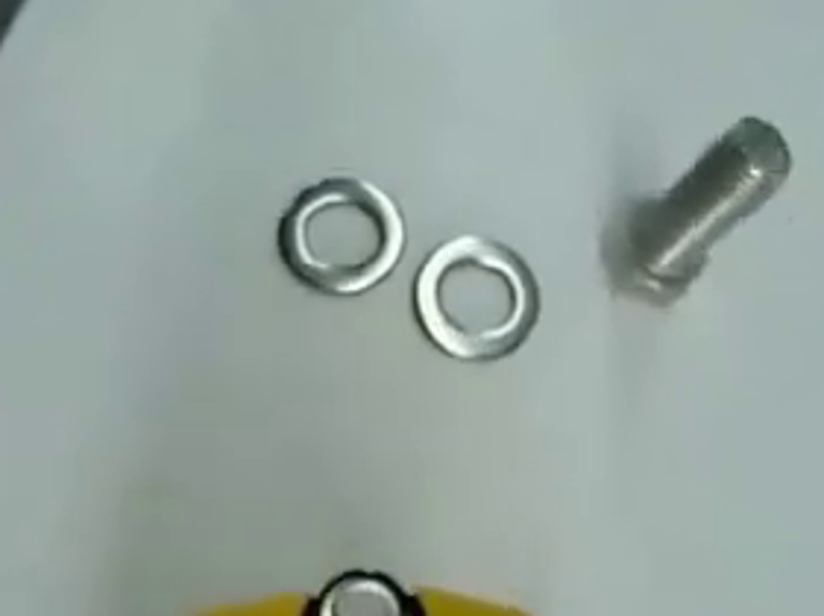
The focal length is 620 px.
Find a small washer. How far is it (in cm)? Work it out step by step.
Position in the image: (458, 341)
Edge pixels: (414, 297), (538, 297)
Size in pixels = 538 − 414 = 124 px
Actual size ≈ 3.5 cm
Distance = focal length × actual size ÷ size in pixels = 620 × 3.5 ÷ 124 = 17.5 cm
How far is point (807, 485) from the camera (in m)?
0.15
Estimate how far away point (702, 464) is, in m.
0.15
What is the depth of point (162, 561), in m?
0.15
